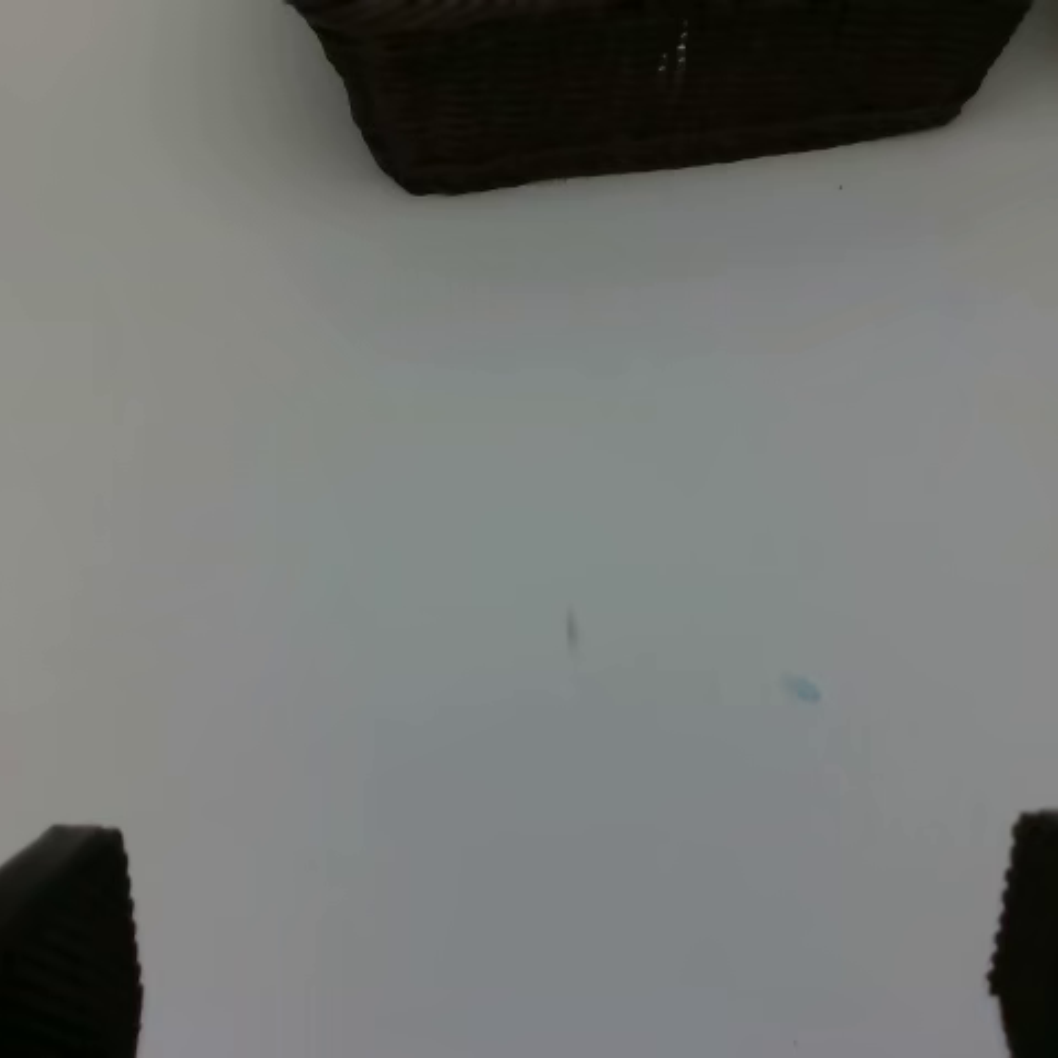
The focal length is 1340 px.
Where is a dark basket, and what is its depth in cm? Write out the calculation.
Pixel: (673, 100)
Edge pixels: (347, 98), (970, 98)
Span in pixels = 970 - 347 = 623 px
Physical span ≈ 24.8 cm
Depth = focal length * physical span / span in pixels = 1340 * 24.8 / 623 = 53.3 cm
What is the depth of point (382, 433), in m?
0.461
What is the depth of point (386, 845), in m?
0.374
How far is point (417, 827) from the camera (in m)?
0.377
